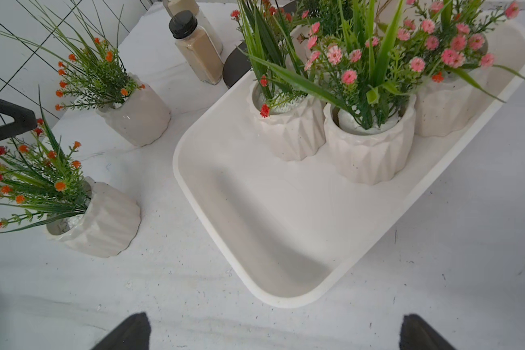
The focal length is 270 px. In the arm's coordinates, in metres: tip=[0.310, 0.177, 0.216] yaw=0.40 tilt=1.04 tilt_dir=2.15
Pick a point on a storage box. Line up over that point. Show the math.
Storage box: at (274, 226)
Where the gripper would land: (336, 344)
Error right in the picture ~ -0.060 m
Error up in the picture ~ 0.117 m
Picture right, in the arm's axes = (cos(yaw), sin(yaw)) = (cos(0.40), sin(0.40)) = (0.921, 0.389)
Picture up, in the arm's axes = (-sin(yaw), cos(yaw)) = (-0.389, 0.921)
Move = error right * picture right + error up * picture up = -0.060 * (0.921, 0.389) + 0.117 * (-0.389, 0.921) = (-0.101, 0.084) m
New position = tip + move = (0.310, 0.177) + (-0.101, 0.084) = (0.209, 0.261) m
Length of the move = sqrt((-0.101)**2 + 0.084**2) = 0.131 m
Lined up to begin with (within 0.02 m)? 0.131 >= 0.02, so no
